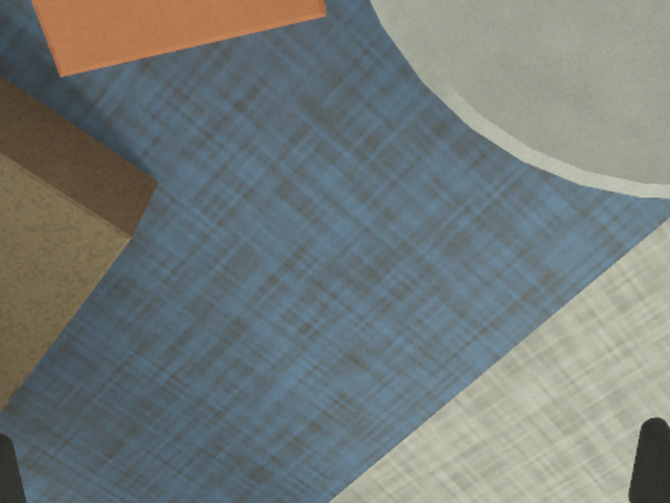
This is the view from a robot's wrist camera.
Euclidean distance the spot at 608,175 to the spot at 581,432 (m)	0.12
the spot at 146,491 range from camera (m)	0.26
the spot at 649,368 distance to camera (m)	0.24
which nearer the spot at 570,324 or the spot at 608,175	spot at 608,175
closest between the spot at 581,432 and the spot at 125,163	spot at 125,163
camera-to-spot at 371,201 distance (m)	0.22
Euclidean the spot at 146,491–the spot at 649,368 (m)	0.17
